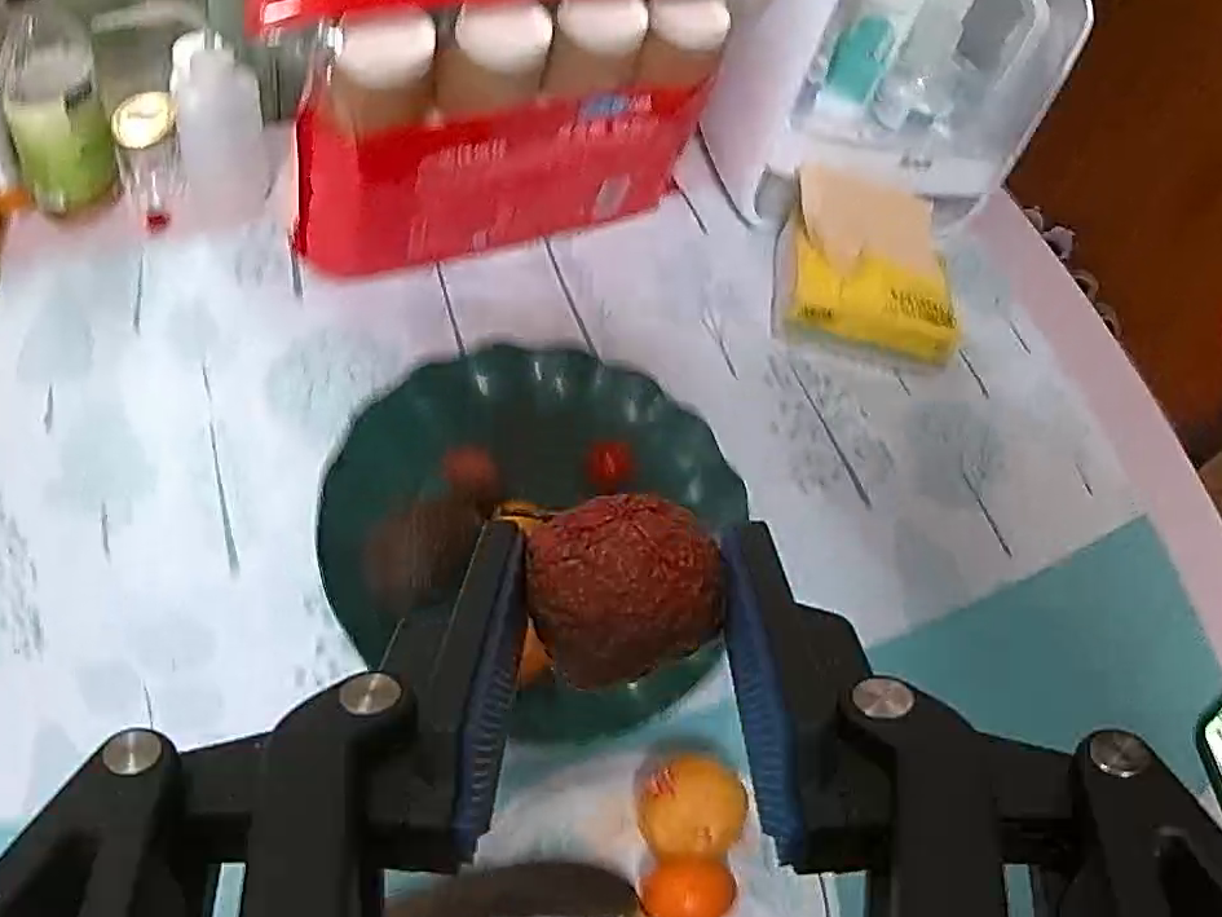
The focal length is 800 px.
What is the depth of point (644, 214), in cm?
62.1
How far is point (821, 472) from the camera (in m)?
0.508
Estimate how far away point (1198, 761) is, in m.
0.413
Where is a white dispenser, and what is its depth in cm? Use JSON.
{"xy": [1001, 16], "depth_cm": 54.2}
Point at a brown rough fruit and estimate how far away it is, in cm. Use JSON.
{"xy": [627, 581], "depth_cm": 10.7}
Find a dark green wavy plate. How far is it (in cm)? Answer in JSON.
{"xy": [534, 411], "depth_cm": 48.0}
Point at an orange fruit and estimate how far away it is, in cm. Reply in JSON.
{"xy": [684, 891], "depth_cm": 30.1}
